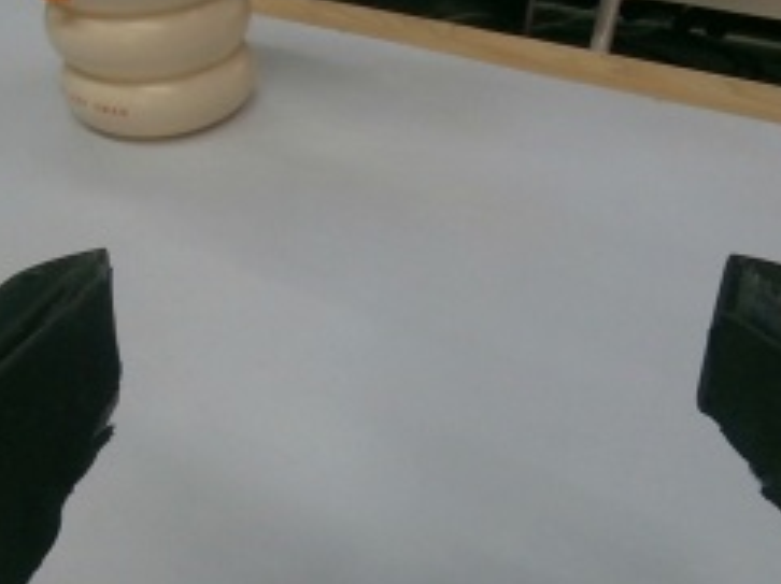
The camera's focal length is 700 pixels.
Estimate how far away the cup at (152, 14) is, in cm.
33.1
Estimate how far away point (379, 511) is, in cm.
19.5
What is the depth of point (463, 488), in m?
0.20
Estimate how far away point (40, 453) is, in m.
0.07
